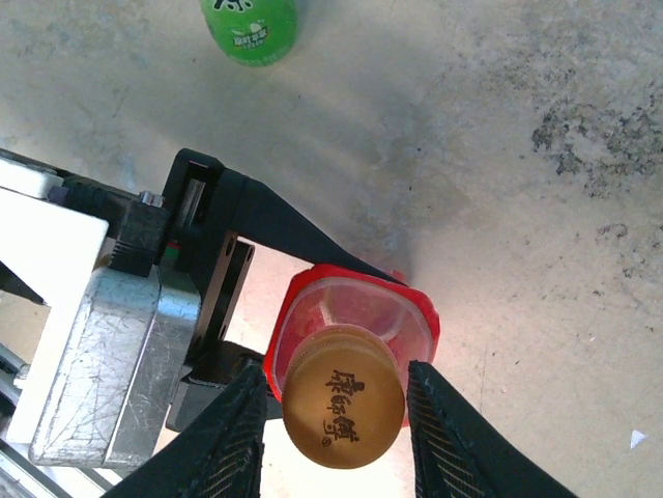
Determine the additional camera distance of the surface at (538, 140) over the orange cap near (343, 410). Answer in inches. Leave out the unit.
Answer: 8.4
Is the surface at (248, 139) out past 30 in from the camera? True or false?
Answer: False
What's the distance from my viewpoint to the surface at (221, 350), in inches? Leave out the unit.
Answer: 7.4
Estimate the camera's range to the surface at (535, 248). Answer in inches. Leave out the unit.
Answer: 12.0
